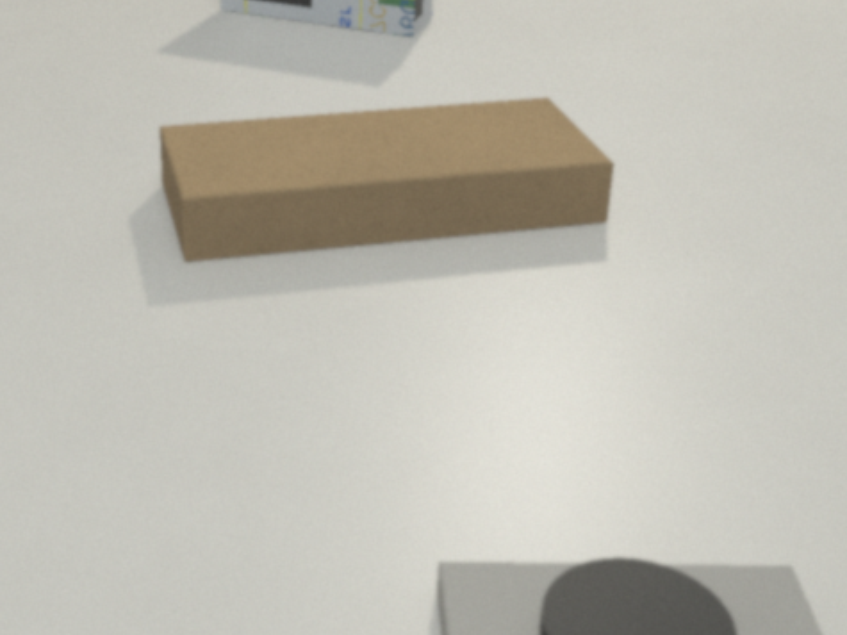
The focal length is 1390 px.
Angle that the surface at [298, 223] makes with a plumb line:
0 deg
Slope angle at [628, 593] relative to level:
0 deg
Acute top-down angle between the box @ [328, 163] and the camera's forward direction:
72 deg
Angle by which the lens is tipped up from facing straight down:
60 deg
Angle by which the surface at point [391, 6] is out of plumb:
0 deg
